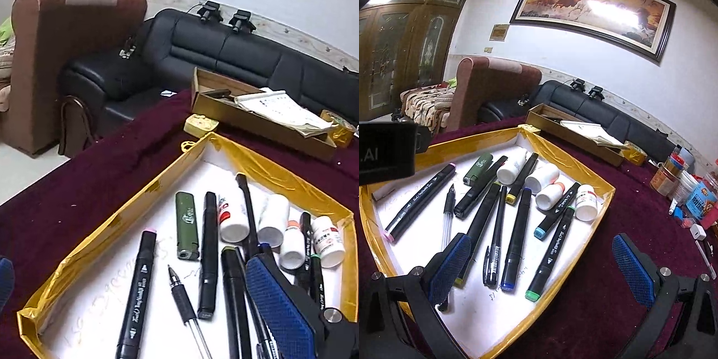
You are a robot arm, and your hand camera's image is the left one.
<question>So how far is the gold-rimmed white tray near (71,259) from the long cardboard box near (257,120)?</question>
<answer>38.1 centimetres.</answer>
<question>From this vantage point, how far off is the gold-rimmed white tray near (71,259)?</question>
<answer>15.8 centimetres.</answer>
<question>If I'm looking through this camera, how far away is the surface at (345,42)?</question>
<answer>135.1 centimetres.</answer>
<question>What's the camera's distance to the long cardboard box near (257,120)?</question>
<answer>44.7 centimetres.</answer>
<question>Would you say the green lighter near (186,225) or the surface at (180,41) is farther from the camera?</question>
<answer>The surface at (180,41).</answer>
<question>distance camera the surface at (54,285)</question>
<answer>14.1 centimetres.</answer>
